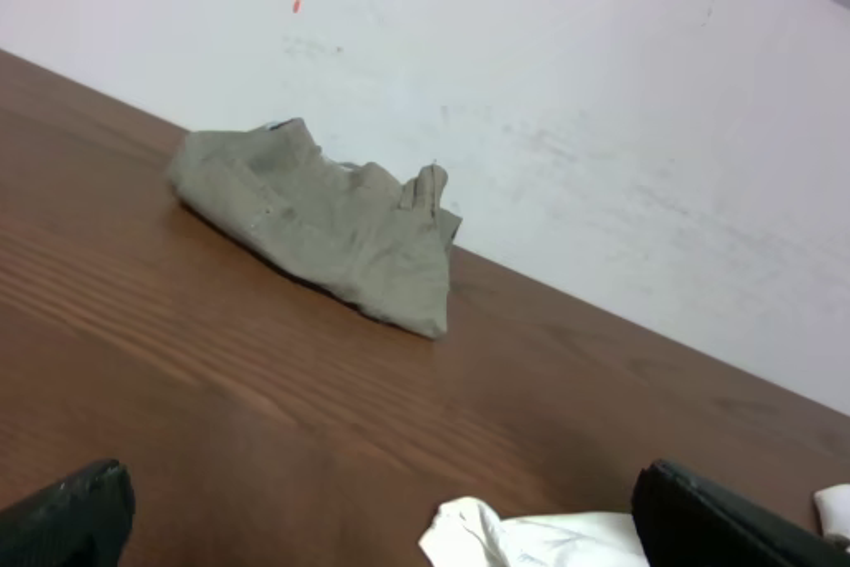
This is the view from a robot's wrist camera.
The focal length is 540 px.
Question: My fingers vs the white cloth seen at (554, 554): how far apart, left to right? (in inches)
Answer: 3.9 inches right

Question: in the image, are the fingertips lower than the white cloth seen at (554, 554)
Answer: no

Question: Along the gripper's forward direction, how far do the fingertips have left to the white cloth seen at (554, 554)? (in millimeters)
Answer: about 143 millimeters

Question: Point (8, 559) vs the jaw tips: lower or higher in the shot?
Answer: lower

